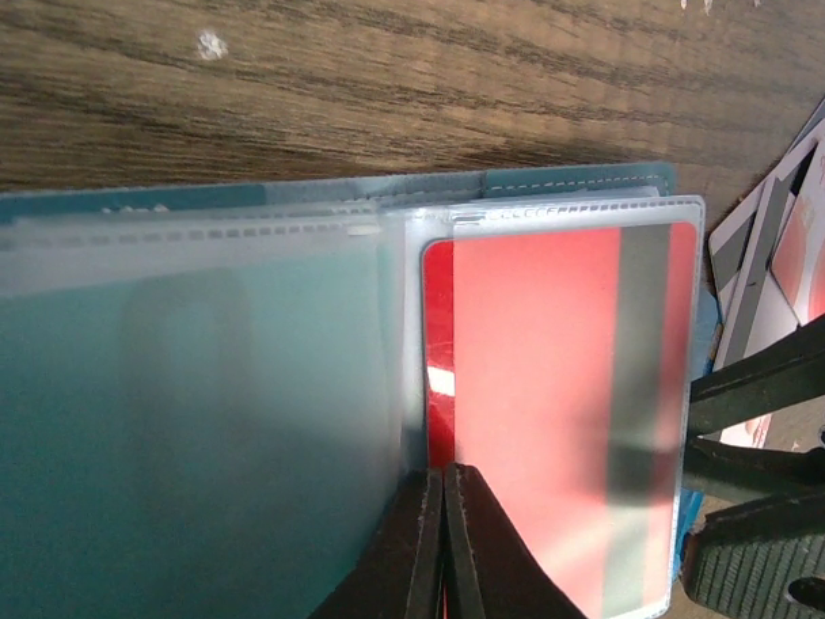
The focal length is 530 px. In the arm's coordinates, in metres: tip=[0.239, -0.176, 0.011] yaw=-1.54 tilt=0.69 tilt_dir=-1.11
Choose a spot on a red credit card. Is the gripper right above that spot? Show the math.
Red credit card: pixel (543, 382)
Going straight down, the gripper lands at: (430, 489)
Error right in the image ≈ 0.016 m
Error up in the image ≈ 0.021 m
Image right, in the arm's axes = (cos(yaw), sin(yaw)) = (cos(-1.54), sin(-1.54)) = (0.031, -1.000)
Image up, in the arm's axes = (-sin(yaw), cos(yaw)) = (1.000, 0.031)
Move = error right × image right + error up × image up = 0.016 × (0.031, -1.000) + 0.021 × (1.000, 0.031) = (0.021, -0.015) m
Target = tip + move = (0.239, -0.176) + (0.021, -0.015) = (0.260, -0.191) m
Distance to move = √(0.021² + (-0.015)²) = 0.026 m
Lined up (within 0.02 m)? 0.026 ≥ 0.02, so no
